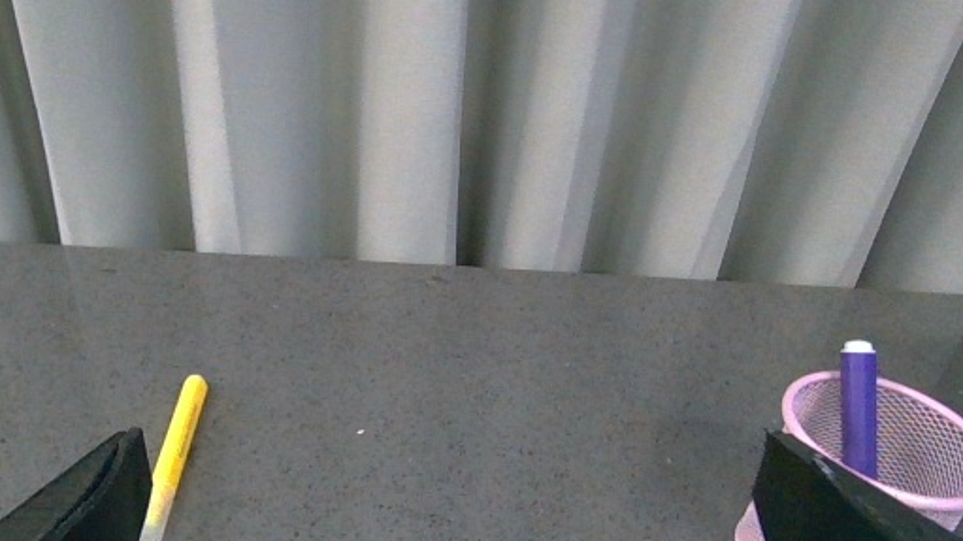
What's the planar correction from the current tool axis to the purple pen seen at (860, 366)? Right 23.2 centimeters, down 14.3 centimeters
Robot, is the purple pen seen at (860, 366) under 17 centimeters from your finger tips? Nope
